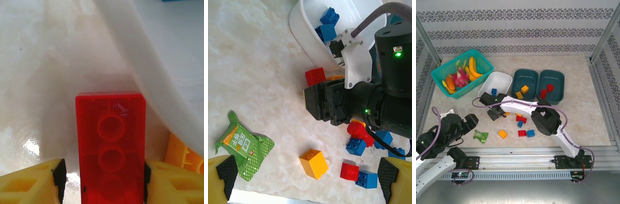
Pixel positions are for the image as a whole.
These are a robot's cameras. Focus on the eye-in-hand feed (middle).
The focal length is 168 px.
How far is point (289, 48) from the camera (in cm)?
31.7
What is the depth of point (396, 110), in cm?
17.4
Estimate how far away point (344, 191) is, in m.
0.366
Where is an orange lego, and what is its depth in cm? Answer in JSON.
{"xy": [313, 163], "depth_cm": 28.8}
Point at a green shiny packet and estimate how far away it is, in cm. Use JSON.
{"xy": [243, 144], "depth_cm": 23.7}
